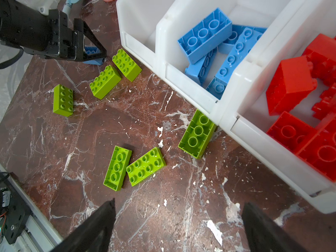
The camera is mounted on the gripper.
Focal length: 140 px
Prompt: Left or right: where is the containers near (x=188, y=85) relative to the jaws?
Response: right

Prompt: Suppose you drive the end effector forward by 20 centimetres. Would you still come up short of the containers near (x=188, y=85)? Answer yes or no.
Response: no

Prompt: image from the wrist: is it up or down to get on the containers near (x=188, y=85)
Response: up

